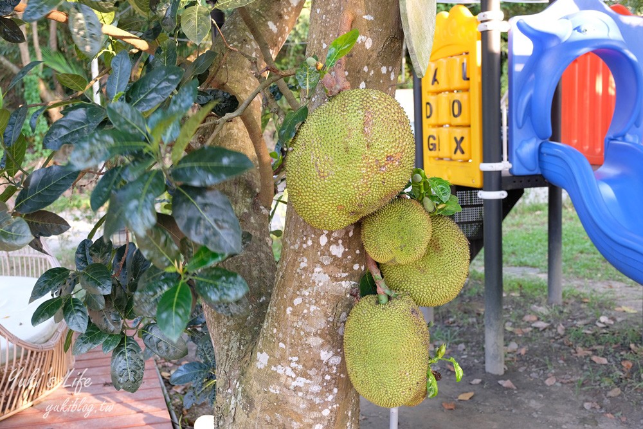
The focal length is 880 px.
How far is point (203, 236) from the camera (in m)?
2.04
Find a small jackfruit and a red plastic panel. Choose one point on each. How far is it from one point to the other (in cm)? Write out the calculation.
Small jackfruit: at (350, 158), depth ~ 221.2 cm
Red plastic panel: at (588, 103), depth ~ 423.1 cm
Offset across the image ~ 127.5 cm
Depth offset = 423.1 - 221.2 = 201.9 cm
Distance = sqrt(offset across the image**2 + depth offset**2) = sqrt(127.5**2 + 201.9**2) = 238.8 cm
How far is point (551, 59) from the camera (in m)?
3.73
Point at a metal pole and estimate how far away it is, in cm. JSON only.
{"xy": [555, 220], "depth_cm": 453.6}
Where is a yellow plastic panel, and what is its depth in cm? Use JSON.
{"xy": [454, 100], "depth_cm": 410.3}
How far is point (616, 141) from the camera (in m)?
3.74
